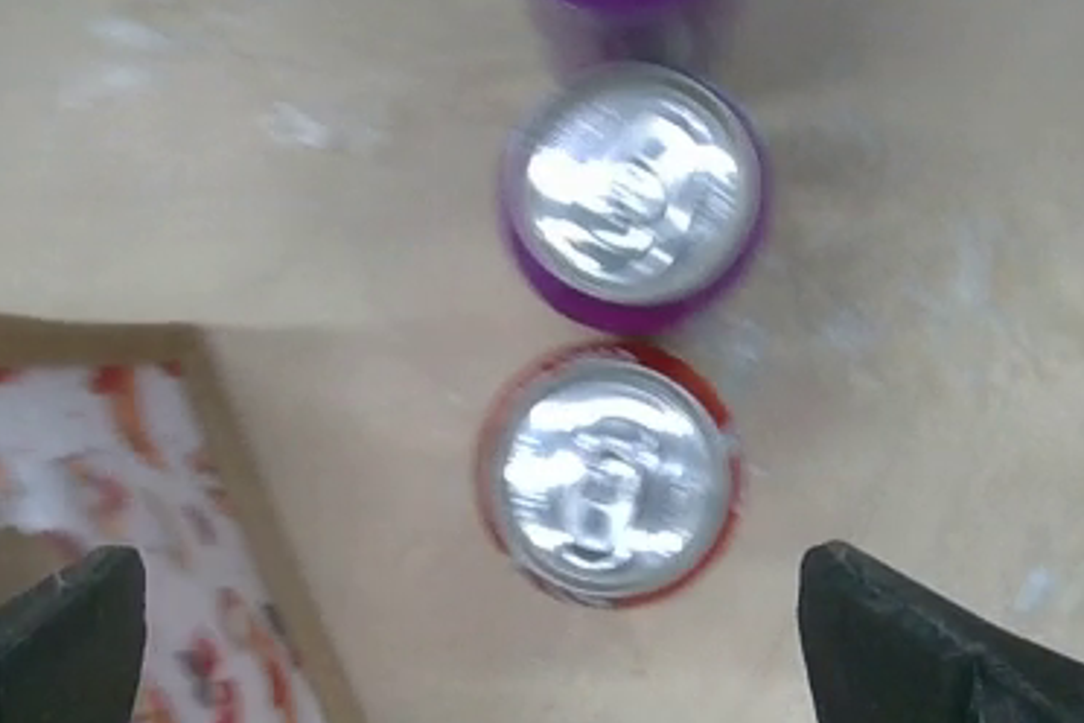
I need the width of the red aluminium can.
[A] 6.2 centimetres
[B] 18.7 centimetres
[C] 13.0 centimetres
[D] 9.0 centimetres
A
Depth to the red aluminium can, please.
[A] 52.3 centimetres
[B] 6.6 centimetres
[C] 13.2 centimetres
[D] 26.3 centimetres
D
